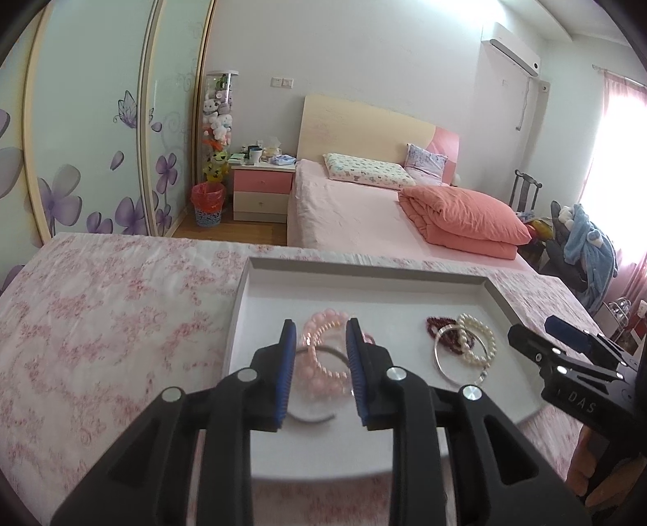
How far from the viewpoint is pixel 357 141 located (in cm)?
191.7

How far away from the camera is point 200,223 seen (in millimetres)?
1730

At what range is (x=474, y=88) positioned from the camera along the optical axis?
1712 mm

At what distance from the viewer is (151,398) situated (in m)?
0.14

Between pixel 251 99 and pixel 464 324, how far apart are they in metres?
2.11

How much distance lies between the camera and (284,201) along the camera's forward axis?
1850 mm

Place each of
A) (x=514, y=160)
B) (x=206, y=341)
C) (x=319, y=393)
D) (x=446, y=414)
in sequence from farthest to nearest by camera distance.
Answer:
1. (x=514, y=160)
2. (x=206, y=341)
3. (x=319, y=393)
4. (x=446, y=414)

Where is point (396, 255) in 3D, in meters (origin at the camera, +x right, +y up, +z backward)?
(0.298, 0.031, -1.011)

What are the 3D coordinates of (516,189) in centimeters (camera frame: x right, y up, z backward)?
(201.7, 77.5, -199.4)

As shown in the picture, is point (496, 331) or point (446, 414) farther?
point (496, 331)

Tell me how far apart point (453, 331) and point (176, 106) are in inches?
74.52

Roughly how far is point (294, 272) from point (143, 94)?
1.36 m

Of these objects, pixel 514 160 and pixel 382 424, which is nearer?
pixel 382 424

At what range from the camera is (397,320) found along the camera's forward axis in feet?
0.86

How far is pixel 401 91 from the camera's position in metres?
1.75

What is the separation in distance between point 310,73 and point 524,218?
2.29 m

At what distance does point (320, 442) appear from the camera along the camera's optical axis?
146 mm

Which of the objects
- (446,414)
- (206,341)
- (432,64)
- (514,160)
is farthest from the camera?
(514,160)

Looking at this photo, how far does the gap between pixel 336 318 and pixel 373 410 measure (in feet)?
0.56

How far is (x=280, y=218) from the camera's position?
6.312 ft

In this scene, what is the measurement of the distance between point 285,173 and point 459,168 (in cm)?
177.2

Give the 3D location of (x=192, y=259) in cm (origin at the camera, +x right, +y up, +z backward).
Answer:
(-16.5, 0.5, -29.1)

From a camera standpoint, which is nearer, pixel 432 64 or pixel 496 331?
pixel 496 331
